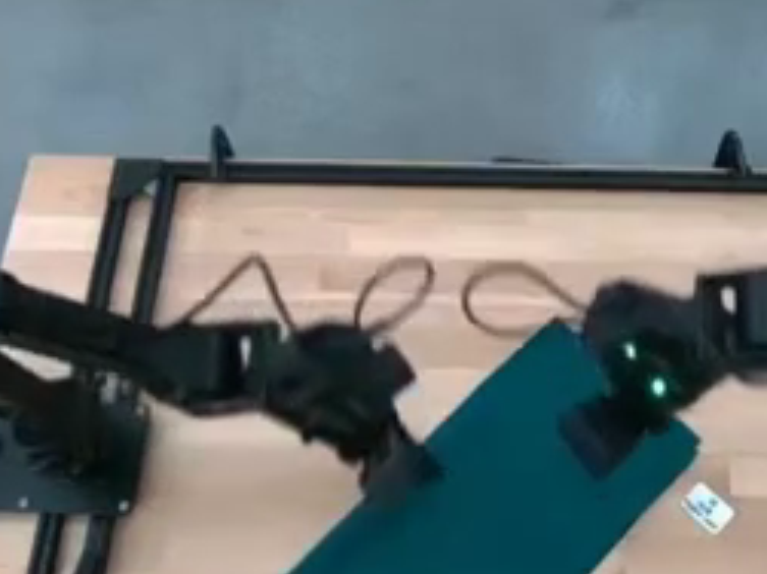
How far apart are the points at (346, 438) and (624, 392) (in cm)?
25.5
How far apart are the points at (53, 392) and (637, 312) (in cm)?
54.2
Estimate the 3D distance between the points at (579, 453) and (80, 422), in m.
0.466
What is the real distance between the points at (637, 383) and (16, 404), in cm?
53.6
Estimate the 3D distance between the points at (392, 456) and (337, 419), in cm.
7.3
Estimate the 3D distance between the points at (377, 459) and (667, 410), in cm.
25.4
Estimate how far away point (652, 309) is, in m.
0.726
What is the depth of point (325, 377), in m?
0.792
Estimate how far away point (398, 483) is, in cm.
84.4
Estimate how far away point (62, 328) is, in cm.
73.1
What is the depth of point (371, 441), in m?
0.892
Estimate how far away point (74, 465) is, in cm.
93.5
